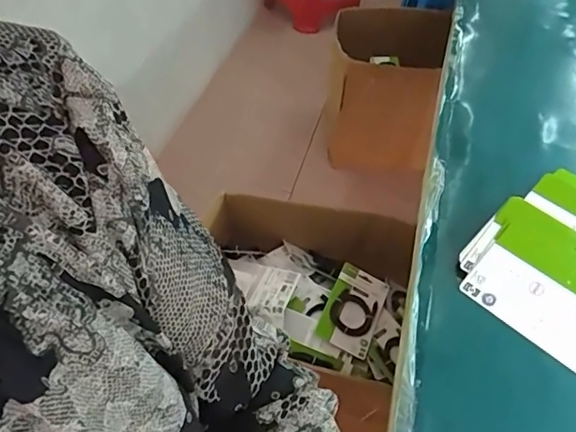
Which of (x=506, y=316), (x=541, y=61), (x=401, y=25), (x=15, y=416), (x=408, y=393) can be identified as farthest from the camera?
(x=401, y=25)

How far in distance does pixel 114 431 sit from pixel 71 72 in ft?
0.525

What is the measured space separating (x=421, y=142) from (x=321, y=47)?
2.510 feet

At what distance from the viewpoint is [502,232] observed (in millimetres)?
587

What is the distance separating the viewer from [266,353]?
35.7 cm

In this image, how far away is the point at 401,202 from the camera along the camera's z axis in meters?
2.014

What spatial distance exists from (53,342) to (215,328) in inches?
4.65

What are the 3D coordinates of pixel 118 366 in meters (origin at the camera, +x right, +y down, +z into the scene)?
(-0.076, 0.067, 0.227)

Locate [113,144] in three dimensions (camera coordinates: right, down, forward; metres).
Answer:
(-0.075, -0.031, 0.219)

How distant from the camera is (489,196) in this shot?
2.203ft

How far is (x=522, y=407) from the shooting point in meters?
0.487

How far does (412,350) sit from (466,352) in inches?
2.37

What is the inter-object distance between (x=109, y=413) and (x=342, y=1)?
238.5cm

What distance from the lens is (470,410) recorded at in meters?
0.496

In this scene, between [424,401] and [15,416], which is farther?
[424,401]

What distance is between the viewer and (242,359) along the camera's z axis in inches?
13.27

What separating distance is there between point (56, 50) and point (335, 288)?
80.5cm

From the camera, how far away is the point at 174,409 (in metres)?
0.259

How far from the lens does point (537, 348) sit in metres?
0.528

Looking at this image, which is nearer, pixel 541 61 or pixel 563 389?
pixel 563 389

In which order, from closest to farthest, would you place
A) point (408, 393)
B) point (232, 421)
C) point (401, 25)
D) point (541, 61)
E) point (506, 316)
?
1. point (232, 421)
2. point (408, 393)
3. point (506, 316)
4. point (541, 61)
5. point (401, 25)

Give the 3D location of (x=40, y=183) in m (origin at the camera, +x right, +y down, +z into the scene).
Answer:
(-0.098, -0.013, 0.202)

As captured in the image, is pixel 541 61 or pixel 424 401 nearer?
pixel 424 401
